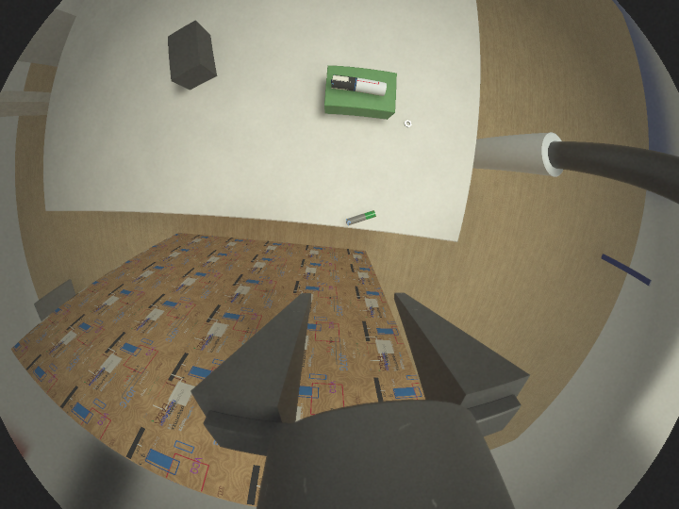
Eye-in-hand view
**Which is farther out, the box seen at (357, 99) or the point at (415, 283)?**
the point at (415, 283)

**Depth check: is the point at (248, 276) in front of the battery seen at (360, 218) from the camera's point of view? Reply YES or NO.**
NO

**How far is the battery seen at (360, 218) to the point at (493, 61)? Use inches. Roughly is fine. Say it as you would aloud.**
sixty-one inches

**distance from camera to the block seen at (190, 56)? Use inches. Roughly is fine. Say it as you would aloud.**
eight inches

